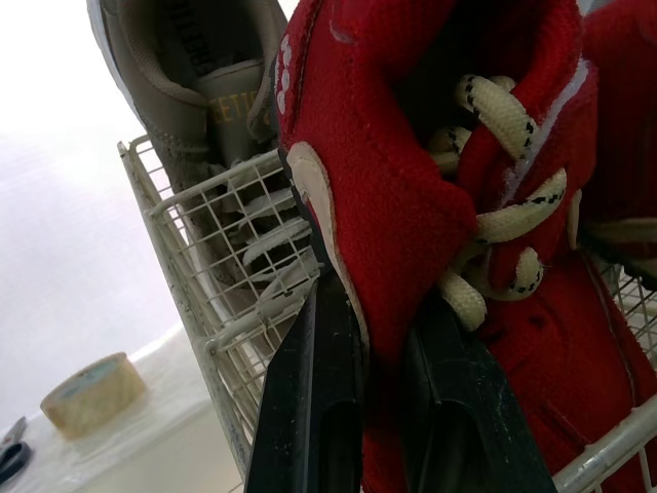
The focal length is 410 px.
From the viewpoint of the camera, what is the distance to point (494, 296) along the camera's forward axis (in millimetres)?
76

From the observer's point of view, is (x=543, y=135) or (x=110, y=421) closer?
(x=543, y=135)

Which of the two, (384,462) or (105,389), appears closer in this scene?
(384,462)

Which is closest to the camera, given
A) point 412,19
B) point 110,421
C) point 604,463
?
point 412,19

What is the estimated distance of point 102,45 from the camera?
15.3 centimetres

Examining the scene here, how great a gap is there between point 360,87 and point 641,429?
0.10 meters

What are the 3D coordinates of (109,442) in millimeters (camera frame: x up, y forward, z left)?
(-189, 384, 213)

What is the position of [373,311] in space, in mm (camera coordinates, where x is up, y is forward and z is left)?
(-11, 68, -7)

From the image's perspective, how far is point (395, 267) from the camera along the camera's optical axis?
6.4 cm

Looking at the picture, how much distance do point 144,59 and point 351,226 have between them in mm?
136

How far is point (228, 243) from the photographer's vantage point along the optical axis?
0.18 metres

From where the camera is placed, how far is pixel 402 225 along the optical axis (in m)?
0.06

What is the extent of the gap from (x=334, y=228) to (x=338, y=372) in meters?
0.02

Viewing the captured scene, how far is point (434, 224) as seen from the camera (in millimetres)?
61

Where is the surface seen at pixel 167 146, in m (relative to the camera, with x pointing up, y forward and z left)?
(0.041, 0.168, 0.068)

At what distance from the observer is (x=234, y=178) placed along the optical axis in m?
0.18

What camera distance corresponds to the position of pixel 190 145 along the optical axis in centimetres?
17.2

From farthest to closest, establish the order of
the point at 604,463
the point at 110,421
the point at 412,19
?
the point at 110,421, the point at 604,463, the point at 412,19

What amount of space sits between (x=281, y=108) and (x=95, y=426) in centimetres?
48.0

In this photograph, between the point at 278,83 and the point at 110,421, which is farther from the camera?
the point at 110,421

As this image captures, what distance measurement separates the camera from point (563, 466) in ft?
0.29

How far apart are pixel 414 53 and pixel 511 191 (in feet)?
0.09

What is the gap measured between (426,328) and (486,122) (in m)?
0.04
